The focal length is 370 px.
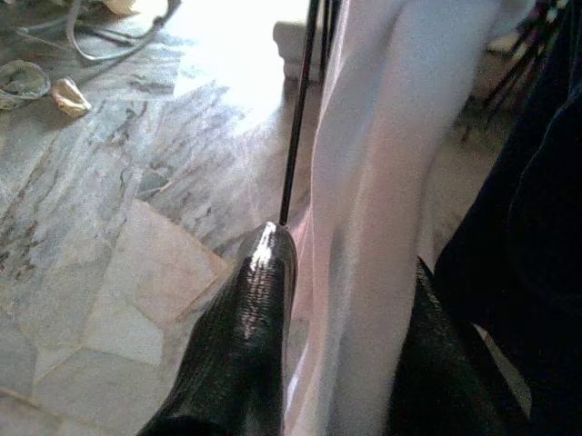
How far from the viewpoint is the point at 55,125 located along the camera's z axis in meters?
1.057

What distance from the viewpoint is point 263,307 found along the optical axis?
0.204ft

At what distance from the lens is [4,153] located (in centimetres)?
98.0

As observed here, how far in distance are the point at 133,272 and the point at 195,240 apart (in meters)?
0.146

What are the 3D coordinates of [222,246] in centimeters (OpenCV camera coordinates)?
(-15.5, 7.4, 83.2)

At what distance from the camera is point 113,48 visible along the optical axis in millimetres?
1328

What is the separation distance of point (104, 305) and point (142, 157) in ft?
1.398

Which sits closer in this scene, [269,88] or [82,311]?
[82,311]

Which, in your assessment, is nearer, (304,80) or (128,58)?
(304,80)

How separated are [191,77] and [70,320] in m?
0.856

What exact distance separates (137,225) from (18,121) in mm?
562

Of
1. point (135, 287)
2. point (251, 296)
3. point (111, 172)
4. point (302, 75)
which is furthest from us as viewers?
point (111, 172)

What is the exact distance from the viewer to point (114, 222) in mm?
861

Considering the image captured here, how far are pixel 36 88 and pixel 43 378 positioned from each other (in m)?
0.917

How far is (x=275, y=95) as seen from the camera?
1201mm

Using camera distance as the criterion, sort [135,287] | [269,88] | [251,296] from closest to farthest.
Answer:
[251,296]
[135,287]
[269,88]

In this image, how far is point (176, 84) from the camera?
1213 millimetres

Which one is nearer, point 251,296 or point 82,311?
point 251,296

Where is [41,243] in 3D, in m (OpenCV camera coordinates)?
(-0.557, 0.067, 0.816)

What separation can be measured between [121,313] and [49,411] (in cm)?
18.6

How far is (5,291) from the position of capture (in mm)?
747

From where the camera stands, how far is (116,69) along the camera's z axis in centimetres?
125.0

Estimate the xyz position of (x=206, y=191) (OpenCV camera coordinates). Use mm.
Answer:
(-213, -58, 930)
